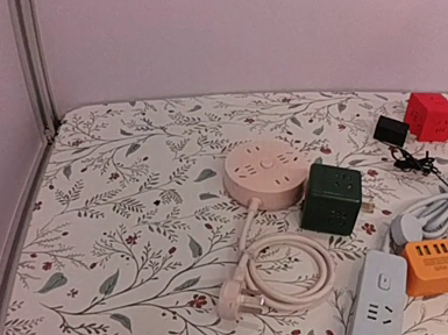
**Which of the dark green cube adapter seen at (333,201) or the red cube seen at (431,114) could be slid right, as the camera sees it, without getting any closer to the other?**
the red cube

**Suppose the dark green cube adapter is rotated so it points at the red cube seen at (431,114). Does it then point right or left in the camera's view?**
right

